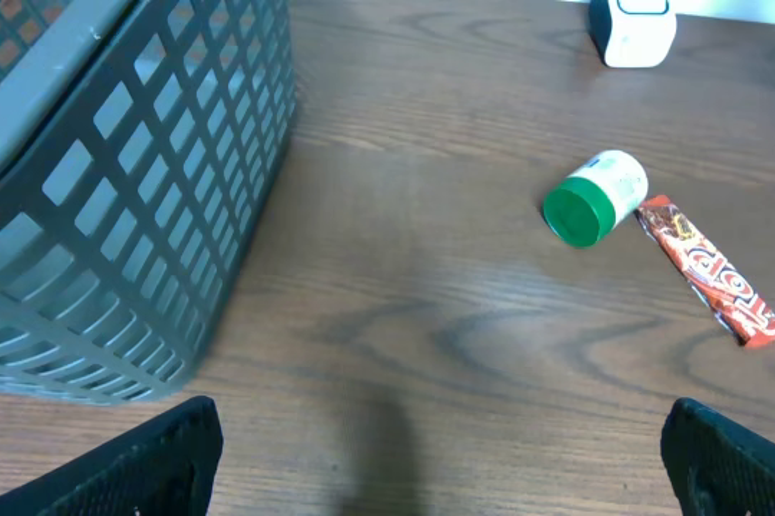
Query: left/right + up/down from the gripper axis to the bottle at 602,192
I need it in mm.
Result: Shift 148 millimeters right and 58 millimeters down.
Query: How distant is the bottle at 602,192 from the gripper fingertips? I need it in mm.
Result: Around 369 millimeters to the bottle at 602,192.
